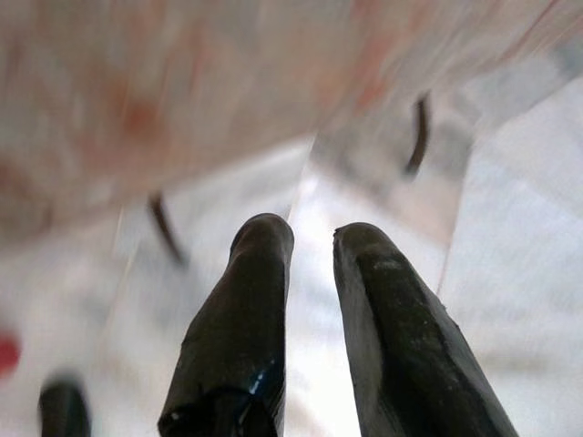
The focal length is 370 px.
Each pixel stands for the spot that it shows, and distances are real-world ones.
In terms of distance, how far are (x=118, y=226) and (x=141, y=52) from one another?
507 millimetres

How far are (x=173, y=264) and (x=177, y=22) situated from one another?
20.12 inches

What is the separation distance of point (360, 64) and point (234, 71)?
144 mm

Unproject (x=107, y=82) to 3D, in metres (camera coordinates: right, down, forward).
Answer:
(-0.122, -0.091, 0.247)

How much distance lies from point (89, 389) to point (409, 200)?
671mm

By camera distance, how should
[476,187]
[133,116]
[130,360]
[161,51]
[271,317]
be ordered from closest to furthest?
1. [271,317]
2. [161,51]
3. [133,116]
4. [130,360]
5. [476,187]

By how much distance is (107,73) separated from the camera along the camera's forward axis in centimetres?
23.8

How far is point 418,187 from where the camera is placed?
721 mm

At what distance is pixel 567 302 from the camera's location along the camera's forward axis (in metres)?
0.71

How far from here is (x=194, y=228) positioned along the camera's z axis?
2.229 ft

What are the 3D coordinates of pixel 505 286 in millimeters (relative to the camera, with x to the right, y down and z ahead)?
(421, 135, 704)

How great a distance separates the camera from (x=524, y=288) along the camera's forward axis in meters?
0.71

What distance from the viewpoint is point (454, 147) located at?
0.75 m

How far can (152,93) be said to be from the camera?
0.28 meters

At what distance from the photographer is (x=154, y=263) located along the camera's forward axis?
66.7 centimetres

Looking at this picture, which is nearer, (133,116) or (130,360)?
(133,116)

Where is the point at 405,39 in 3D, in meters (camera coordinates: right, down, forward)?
(0.116, -0.174, 0.356)

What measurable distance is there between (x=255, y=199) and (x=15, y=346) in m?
0.49

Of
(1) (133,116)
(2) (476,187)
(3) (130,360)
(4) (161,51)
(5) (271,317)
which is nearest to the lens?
(5) (271,317)

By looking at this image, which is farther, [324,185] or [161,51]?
[324,185]

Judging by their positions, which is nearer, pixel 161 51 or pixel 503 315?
pixel 161 51

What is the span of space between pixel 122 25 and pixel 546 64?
95.3 cm

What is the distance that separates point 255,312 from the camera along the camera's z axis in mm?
62
